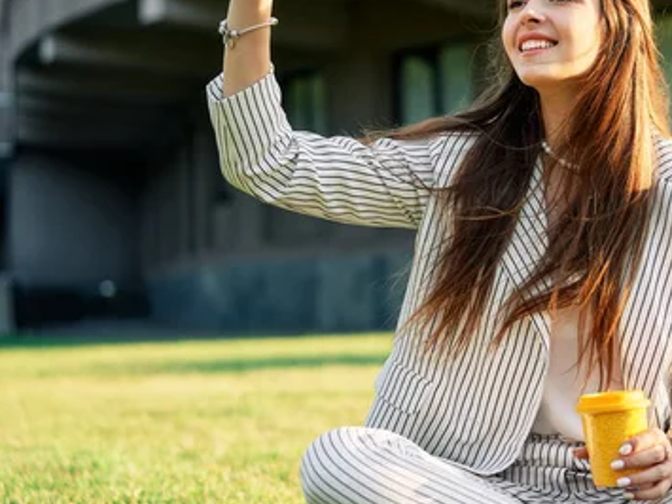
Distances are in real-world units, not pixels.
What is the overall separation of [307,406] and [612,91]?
18.5 ft

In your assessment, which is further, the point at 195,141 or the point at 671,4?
the point at 195,141

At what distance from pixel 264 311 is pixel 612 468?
21359 millimetres

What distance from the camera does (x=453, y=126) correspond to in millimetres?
3951

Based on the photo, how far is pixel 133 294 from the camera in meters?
36.2

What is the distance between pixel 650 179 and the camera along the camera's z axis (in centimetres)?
368

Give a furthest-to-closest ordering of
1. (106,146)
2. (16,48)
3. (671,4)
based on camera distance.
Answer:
(106,146), (16,48), (671,4)

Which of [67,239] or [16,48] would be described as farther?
[67,239]

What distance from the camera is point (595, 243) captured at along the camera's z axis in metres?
3.57

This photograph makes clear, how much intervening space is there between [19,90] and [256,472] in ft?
79.0

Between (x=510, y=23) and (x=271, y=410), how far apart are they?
5539mm

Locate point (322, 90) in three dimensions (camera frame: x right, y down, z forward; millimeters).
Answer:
(-207, -2529, 24114)

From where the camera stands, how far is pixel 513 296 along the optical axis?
357cm

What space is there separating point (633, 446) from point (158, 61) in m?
23.1

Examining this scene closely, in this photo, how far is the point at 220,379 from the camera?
1213cm

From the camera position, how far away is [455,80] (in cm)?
2169

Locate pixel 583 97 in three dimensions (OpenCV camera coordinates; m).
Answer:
(0.60, -0.37, 3.72)

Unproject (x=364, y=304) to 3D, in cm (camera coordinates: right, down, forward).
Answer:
(40, 74, 2194)

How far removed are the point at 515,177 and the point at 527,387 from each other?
20.7 inches

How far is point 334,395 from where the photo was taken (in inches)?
387

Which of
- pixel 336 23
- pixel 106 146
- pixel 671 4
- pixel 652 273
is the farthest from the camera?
pixel 106 146

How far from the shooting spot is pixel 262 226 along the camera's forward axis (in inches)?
1000
